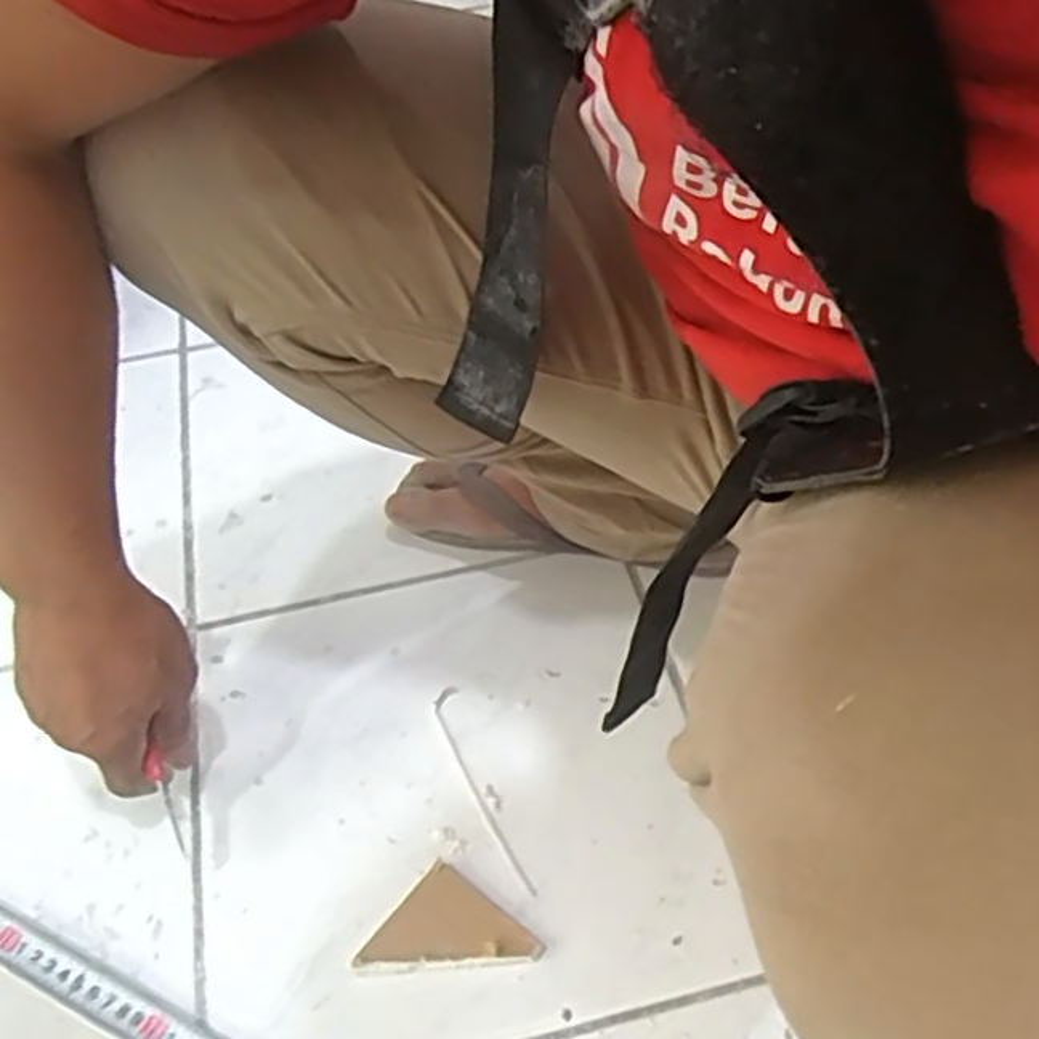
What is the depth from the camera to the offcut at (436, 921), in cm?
51.4
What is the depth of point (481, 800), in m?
0.574
